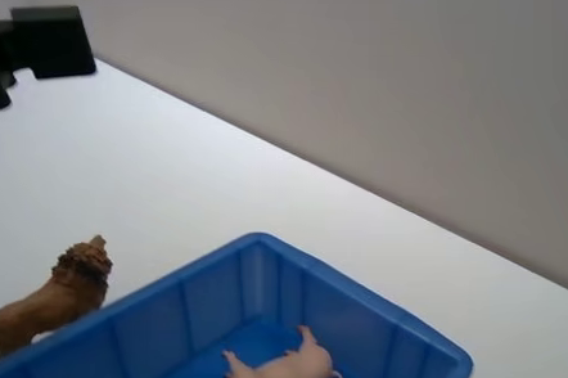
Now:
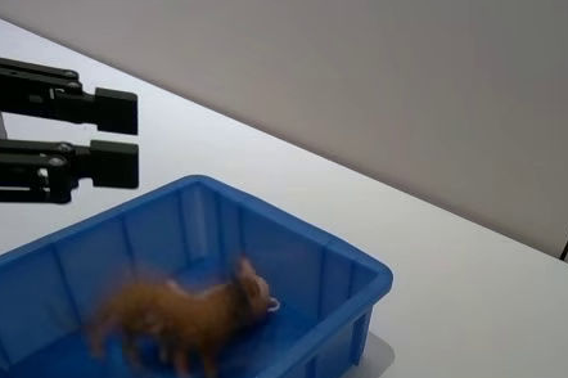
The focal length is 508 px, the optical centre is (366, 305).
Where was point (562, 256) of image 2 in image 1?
out of view
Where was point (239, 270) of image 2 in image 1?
[300, 339]
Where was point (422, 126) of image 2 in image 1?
[490, 173]
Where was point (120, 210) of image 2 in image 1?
[178, 276]
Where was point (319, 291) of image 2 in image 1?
[385, 366]
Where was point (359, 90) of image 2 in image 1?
[423, 131]
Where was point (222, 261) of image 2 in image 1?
[279, 321]
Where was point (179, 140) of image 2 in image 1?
[232, 176]
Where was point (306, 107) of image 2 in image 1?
[365, 144]
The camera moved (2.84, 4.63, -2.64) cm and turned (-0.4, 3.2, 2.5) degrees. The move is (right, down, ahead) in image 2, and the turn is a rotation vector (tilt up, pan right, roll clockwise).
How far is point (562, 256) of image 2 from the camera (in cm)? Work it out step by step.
In image 1: out of view, so can't triangulate
Estimated depth ≈ 48.5 cm
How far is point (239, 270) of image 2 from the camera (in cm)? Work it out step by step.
In image 1: (300, 339)
Lens distortion: small
With the camera's turn undone = (300, 339) rotated by (0.4, -3.2, -2.5) degrees = (272, 339)
Disparity in y = 339 - 270 = 69 px
Pixels from centre = 339 - 305 = 34 px
Depth = (focal length * move down - pixels from centre * move ahead) / disparity = (508 * 4.63 - 34 * (-2.64)) / 69 = (2352.04 - (-89.76)) / 69 = 2441.8 / 69 = 35.4 cm
